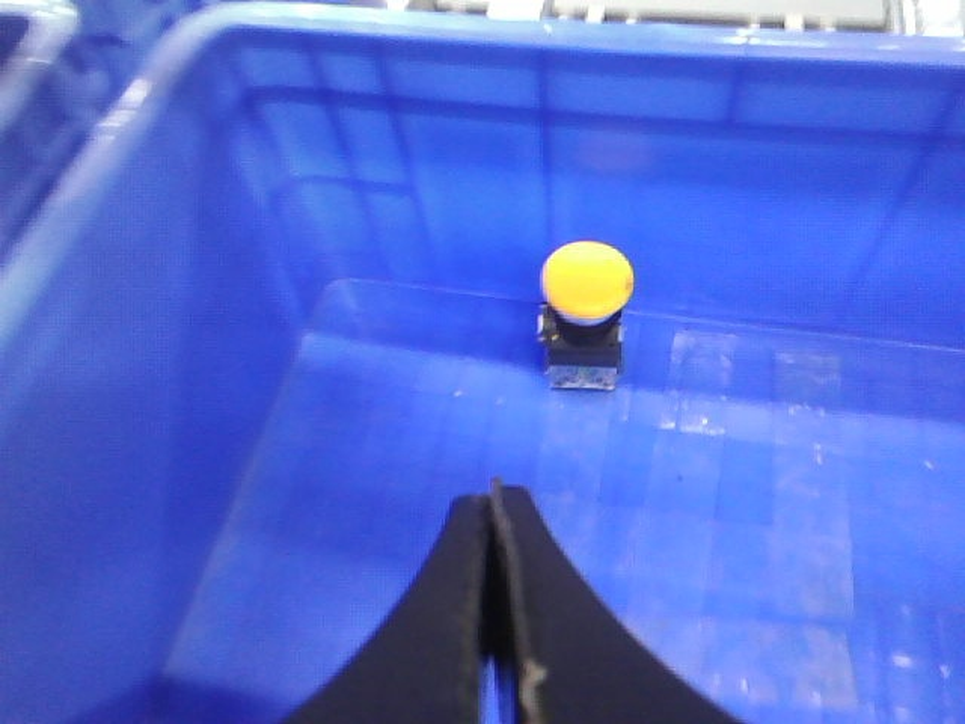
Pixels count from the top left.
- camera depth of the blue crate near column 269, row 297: 348 millimeters.
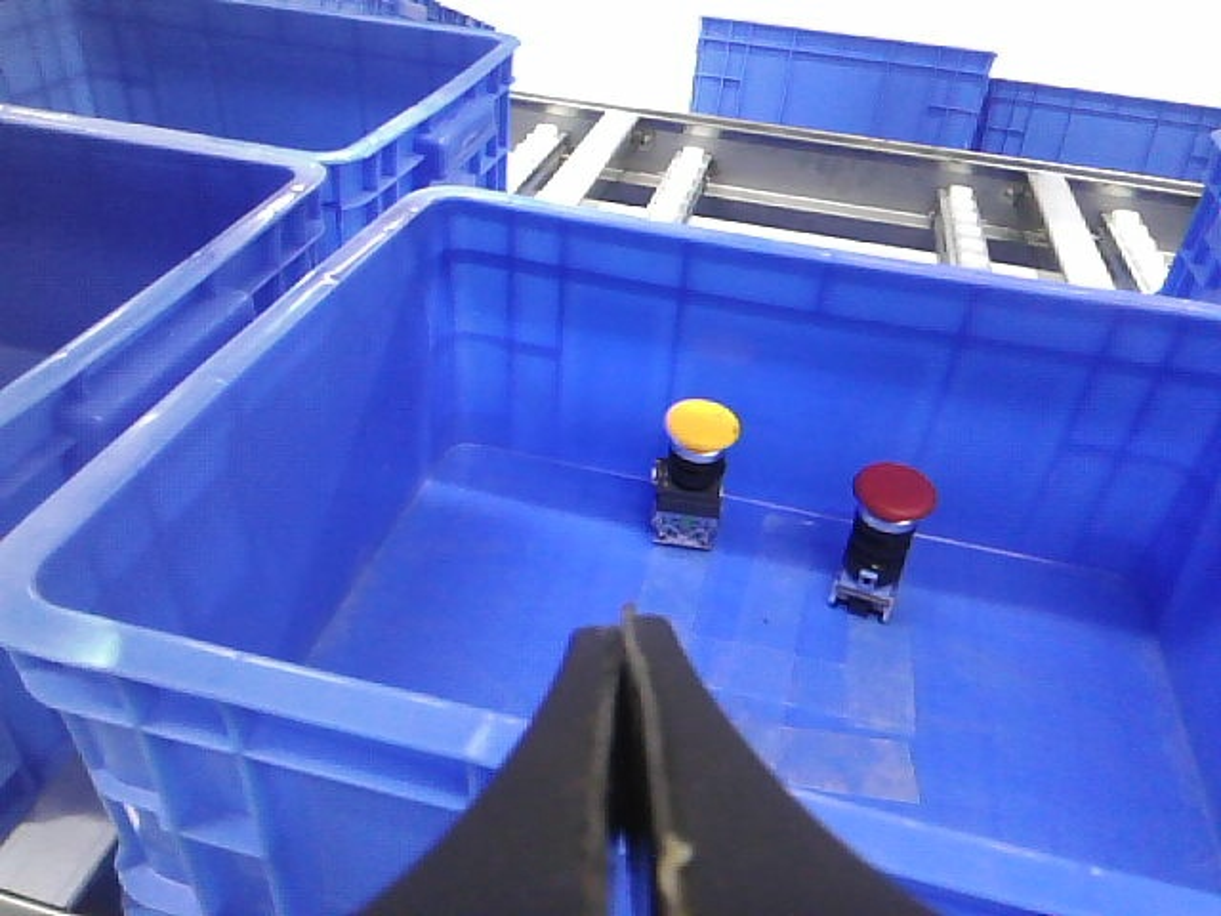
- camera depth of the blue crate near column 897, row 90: 1113 millimeters.
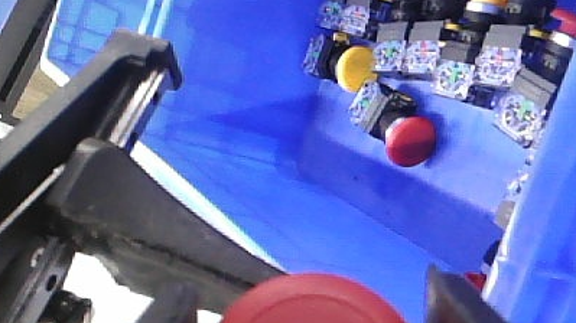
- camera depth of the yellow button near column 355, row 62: 516 millimeters.
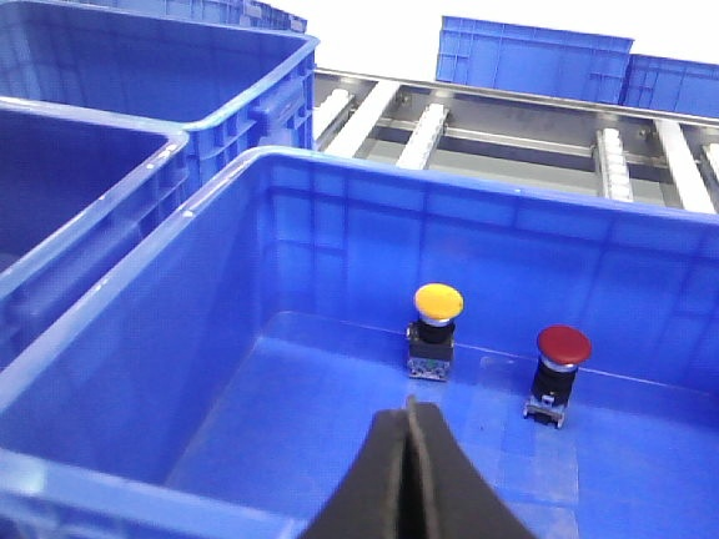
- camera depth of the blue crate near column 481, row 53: 1138 millimeters.
